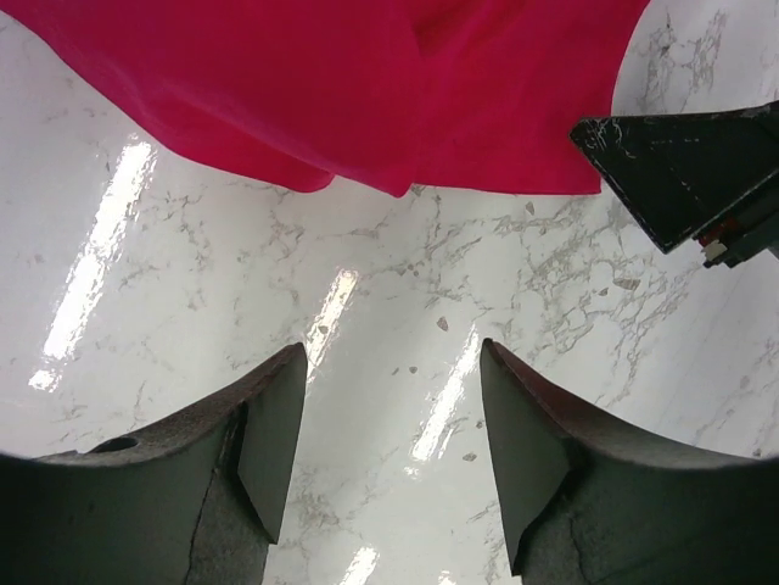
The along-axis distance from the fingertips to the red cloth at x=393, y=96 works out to 14.4 centimetres.
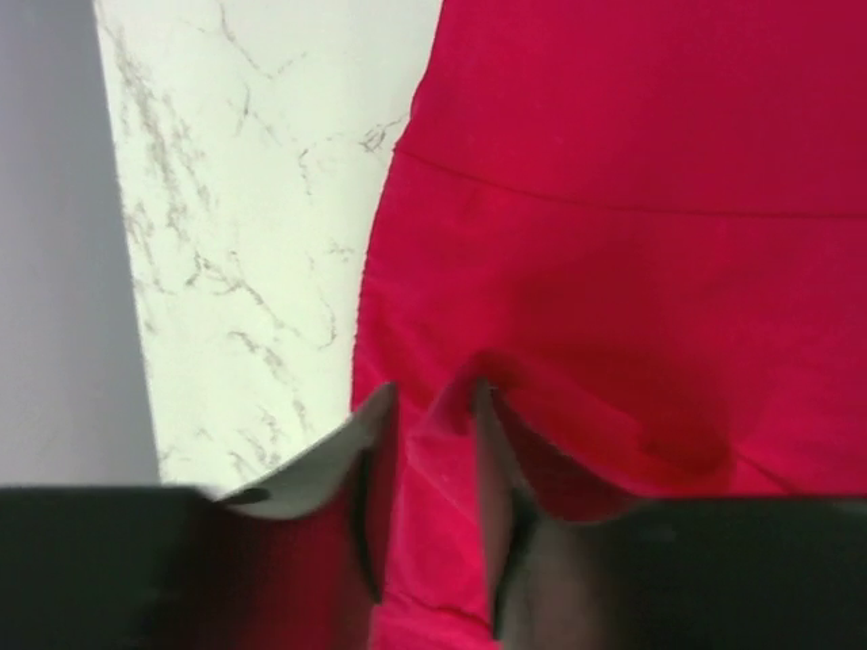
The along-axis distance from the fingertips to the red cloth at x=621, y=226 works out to 4.8 centimetres.
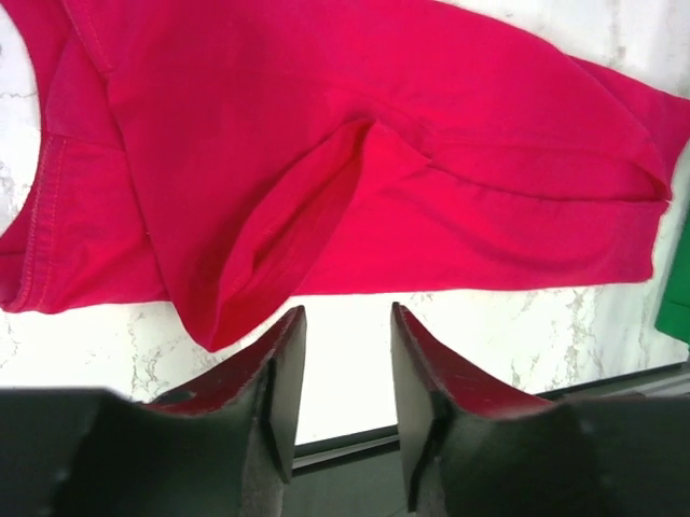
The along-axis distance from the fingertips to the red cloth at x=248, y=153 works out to 14.0 centimetres.
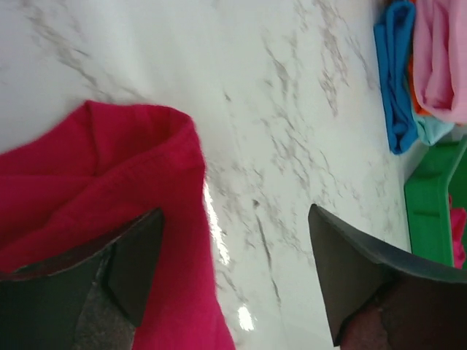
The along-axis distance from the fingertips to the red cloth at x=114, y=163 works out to 1.4 centimetres.
